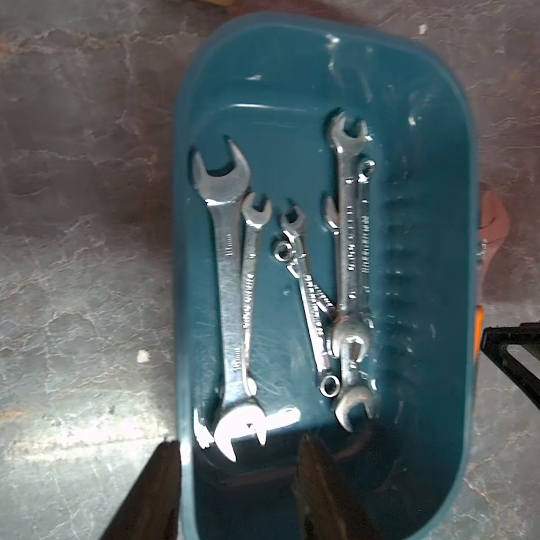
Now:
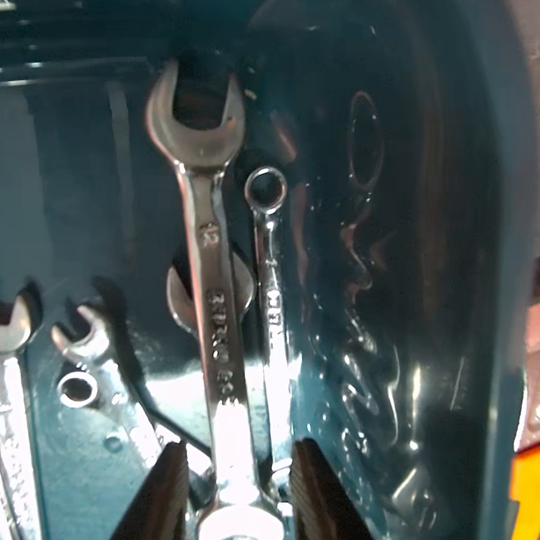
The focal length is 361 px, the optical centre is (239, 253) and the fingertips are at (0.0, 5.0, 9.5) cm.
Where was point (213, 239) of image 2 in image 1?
[351, 182]
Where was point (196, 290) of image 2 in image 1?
[341, 206]
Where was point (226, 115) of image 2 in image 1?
[362, 133]
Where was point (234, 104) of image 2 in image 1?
[365, 129]
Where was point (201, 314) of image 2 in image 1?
[343, 218]
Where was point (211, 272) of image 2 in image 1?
[349, 198]
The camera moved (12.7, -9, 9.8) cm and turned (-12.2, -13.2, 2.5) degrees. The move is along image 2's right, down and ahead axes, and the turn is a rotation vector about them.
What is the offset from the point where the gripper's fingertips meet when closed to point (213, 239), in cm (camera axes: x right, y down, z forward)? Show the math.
In image 1: (351, 182)
Lens distortion: small
Without the rotation = (351, 182) rotated by (12.2, 13.2, -2.5) degrees = (459, 76)
Disparity in x = 459 - 213 = 246 px
Pixels from centre = 459 - 239 = 220 px
Depth = (focal length * move right - pixels from centre * move ahead) / disparity = (361 * 12.7 - 220 * 9.8) / 246 = (4584.7 - 2156) / 246 = 2428.7 / 246 = 9.9 cm
Right of the camera = (x - centre x) * depth / focal length = (213 - 239) * 9.9 / 361 = -0.7 cm
Down from the camera = (y - centre y) * depth / focal length = (239 - 253) * 9.9 / 361 = -0.4 cm
From the fingertips = (right, down, depth) - fingertips = (-0.7, -0.4, 9.9) - (0.0, 5.0, 9.5) = (-0.7, -5.4, 0.4) cm
Between the fingers? no
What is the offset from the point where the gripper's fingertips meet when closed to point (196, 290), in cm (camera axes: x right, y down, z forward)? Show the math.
In image 1: (341, 206)
Lens distortion: small
Without the rotation = (341, 206) rotated by (12.2, 13.2, -2.5) degrees = (444, 107)
Disparity in x = 444 - 196 = 248 px
Pixels from centre = 444 - 239 = 205 px
Depth = (focal length * move right - pixels from centre * move ahead) / disparity = (361 * 12.7 - 205 * 9.8) / 248 = (4584.7 - 2009) / 248 = 2575.7 / 248 = 10.4 cm
Right of the camera = (x - centre x) * depth / focal length = (196 - 239) * 10.4 / 361 = -1.2 cm
Down from the camera = (y - centre y) * depth / focal length = (290 - 253) * 10.4 / 361 = 1.1 cm
From the fingertips = (right, down, depth) - fingertips = (-1.2, 1.1, 10.4) - (0.0, 5.0, 9.5) = (-1.2, -3.9, 0.9) cm
Between the fingers? no
